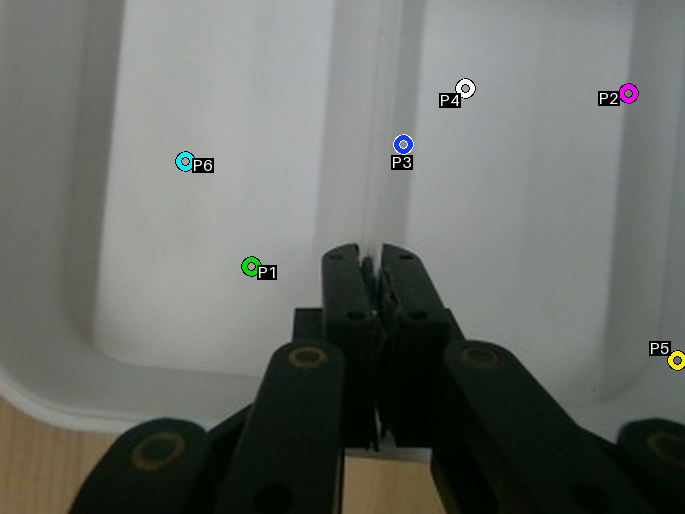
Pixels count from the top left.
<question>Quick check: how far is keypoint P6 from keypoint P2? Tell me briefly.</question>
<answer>Roughly 6.3 inches in a straight line.</answer>
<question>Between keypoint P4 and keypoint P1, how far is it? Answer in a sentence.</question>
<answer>My estimate is 3.9 inches.</answer>
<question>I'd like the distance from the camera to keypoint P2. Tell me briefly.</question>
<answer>Somewhere near 6.7 inches.</answer>
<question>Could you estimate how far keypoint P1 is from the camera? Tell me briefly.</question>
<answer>6.3 inches.</answer>
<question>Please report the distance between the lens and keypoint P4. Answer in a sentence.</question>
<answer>Its depth is about 6.6 inches.</answer>
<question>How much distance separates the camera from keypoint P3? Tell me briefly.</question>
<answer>Estimated at 6.4 inches.</answer>
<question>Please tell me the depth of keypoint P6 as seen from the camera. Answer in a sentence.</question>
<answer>That's 6.3 inches.</answer>
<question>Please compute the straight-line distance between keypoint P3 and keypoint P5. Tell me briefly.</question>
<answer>About 4.5 inches apart.</answer>
